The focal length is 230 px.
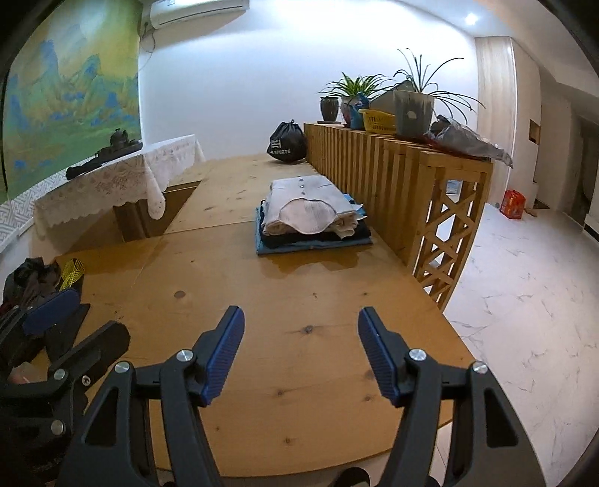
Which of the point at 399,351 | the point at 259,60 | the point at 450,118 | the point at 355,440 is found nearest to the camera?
the point at 399,351

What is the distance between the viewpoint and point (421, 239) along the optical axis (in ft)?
1.578

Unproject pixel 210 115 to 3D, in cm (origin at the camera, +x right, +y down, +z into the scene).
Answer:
(-73.6, -111.3, 156.6)

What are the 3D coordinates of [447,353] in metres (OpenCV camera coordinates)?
(0.251, 0.175, 0.305)

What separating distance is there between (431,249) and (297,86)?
1724 mm

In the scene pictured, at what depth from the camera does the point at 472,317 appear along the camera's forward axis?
0.886 metres

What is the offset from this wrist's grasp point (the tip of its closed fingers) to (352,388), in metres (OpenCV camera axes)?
(0.075, 0.162, 0.154)

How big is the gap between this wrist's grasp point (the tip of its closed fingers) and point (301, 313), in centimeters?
29.9

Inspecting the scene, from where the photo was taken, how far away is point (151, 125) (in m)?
1.476

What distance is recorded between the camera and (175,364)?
70mm

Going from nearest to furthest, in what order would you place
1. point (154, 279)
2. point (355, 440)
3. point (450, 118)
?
point (355, 440) → point (450, 118) → point (154, 279)

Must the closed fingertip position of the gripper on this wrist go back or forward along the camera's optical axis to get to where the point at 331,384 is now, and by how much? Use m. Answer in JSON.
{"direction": "forward", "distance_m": 0.163}

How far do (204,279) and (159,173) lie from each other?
0.467 metres

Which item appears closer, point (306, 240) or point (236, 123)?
point (306, 240)

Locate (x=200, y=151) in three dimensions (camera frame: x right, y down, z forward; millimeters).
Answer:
(-585, -585, 1192)

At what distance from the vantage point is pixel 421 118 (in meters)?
0.489

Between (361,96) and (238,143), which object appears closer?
(361,96)

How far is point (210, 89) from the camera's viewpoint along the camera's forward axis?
144.2cm

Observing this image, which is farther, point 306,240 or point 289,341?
point 306,240

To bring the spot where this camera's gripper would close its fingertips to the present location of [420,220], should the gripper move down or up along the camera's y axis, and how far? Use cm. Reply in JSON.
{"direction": "up", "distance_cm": 10.3}

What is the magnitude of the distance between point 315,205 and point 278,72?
5.250 feet

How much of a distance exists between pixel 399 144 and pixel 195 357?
557 mm

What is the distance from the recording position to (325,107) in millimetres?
1242

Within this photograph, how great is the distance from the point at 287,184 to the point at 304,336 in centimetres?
47.2

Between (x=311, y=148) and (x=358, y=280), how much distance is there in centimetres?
117.5

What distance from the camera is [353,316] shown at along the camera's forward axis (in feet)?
1.319

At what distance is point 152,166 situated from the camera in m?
0.610
